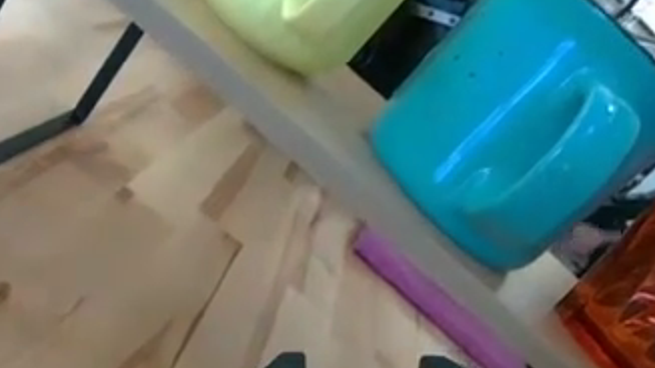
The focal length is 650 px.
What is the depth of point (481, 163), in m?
0.267
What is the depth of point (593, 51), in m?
0.241
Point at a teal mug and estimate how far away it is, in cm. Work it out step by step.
Position in the image: (537, 109)
Edge pixels: (431, 218), (619, 30)
Size in pixels = sqrt((619 - 431)^2 + (218 - 30)^2) = 266 px
True size: about 10.1 cm
Distance = focal length * true size / size in pixels = 650 * 10.1 / 266 = 24.7 cm
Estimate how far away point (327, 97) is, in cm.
32.0
